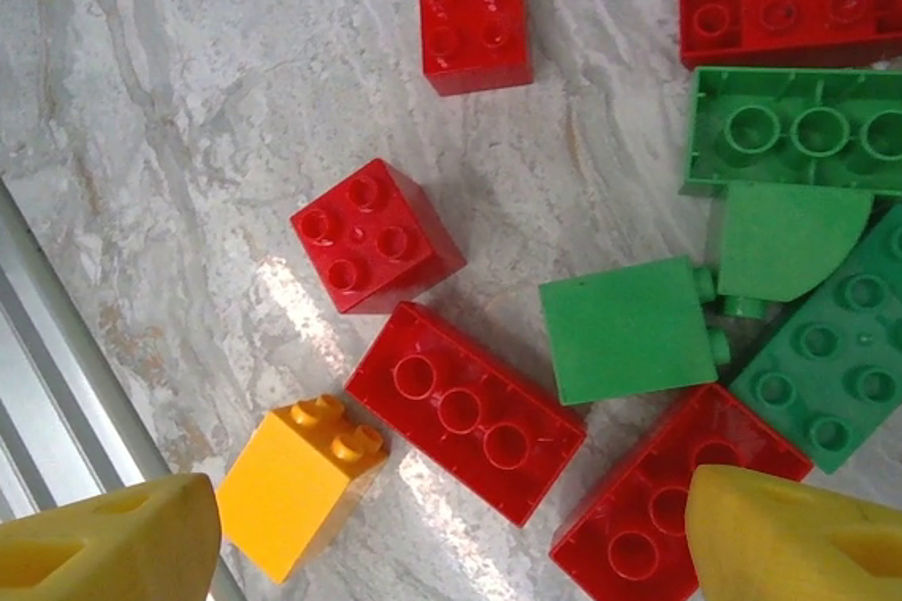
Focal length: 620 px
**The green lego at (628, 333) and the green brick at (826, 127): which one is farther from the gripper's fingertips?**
The green brick

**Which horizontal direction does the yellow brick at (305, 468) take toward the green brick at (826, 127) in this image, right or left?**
Right

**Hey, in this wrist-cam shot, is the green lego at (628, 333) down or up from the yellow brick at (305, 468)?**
Up

